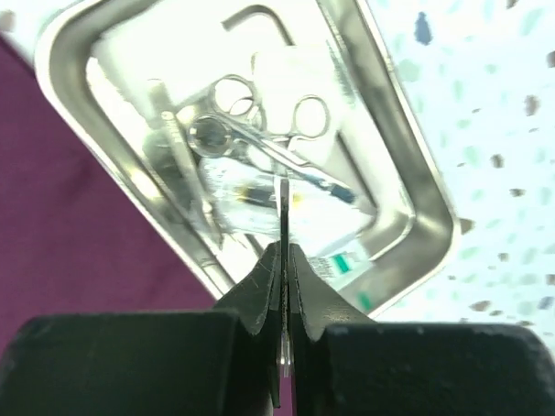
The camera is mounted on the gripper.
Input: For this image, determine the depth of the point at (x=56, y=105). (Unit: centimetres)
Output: 17 cm.
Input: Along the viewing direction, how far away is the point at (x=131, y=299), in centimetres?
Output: 25 cm.
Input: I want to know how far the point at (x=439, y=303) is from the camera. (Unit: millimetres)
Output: 315 mm.
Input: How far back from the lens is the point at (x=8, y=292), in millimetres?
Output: 226 mm.
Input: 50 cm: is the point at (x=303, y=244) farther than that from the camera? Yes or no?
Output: No.
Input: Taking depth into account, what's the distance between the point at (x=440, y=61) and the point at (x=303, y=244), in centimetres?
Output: 16 cm.
